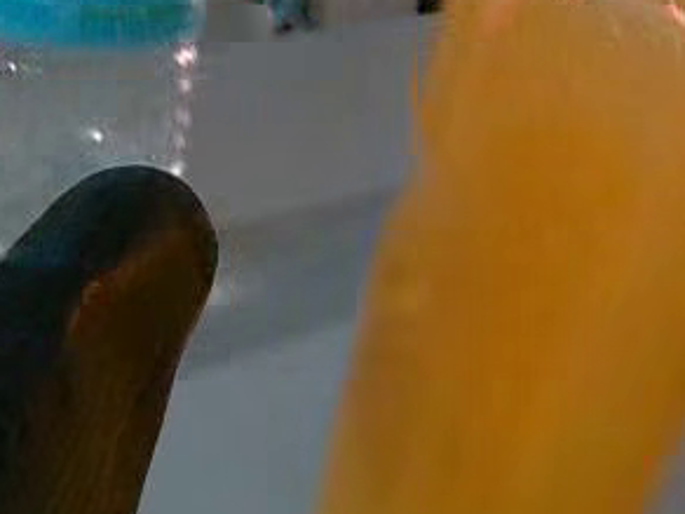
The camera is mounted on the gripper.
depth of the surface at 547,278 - 0.11 metres
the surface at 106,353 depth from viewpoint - 0.08 metres
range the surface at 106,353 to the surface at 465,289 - 0.05 metres
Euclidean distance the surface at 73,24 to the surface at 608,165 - 0.13 metres
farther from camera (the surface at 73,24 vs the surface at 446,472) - The surface at 73,24
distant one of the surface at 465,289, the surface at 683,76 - The surface at 465,289
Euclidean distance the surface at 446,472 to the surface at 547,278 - 0.03 metres
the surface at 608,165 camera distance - 0.10 metres
